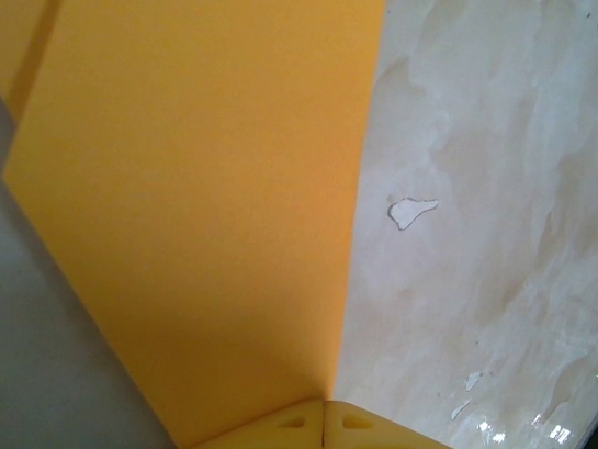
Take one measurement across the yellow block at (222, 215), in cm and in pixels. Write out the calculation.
Real size ≈ 5.2 cm
Opposite edges: (10, 188), (350, 232)
Size in the image = √((350 - 10)² + (232 - 188)²) = 343 px
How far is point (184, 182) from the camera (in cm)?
6.0
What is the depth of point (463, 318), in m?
0.12
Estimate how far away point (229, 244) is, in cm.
6.6
